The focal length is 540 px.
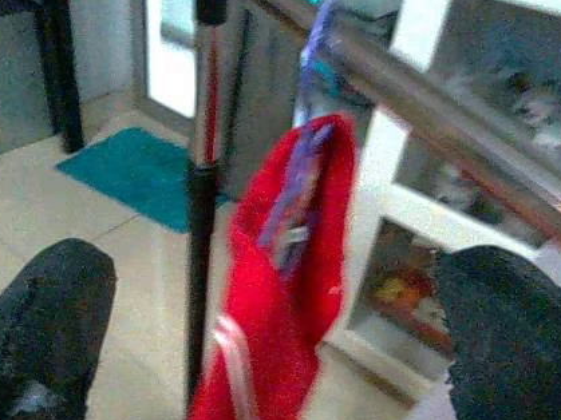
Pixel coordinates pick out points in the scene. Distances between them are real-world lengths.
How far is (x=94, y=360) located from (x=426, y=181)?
35.72 inches

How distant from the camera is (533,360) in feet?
0.245

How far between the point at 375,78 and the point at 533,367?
0.155 meters

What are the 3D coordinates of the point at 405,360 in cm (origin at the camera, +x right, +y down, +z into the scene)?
(24.2, 29.4, 106.0)

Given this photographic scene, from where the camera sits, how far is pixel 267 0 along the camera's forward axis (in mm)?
281

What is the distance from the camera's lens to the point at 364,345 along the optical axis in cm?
108.2

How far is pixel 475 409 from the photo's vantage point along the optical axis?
0.089 metres

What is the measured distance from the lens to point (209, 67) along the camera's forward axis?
0.403 metres

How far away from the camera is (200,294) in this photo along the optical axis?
0.554 m

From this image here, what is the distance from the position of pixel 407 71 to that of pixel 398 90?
0.010 meters

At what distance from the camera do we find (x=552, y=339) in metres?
0.073

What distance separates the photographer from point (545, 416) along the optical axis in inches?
2.86

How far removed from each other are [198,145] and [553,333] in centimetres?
39.6

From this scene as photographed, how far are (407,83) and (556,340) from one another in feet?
0.479

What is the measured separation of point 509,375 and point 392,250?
0.904 meters

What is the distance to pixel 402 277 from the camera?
1167 mm

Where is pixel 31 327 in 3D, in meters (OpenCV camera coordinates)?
(-0.033, 0.016, 0.068)

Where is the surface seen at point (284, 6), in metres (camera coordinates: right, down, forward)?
(0.002, -0.102, 0.268)
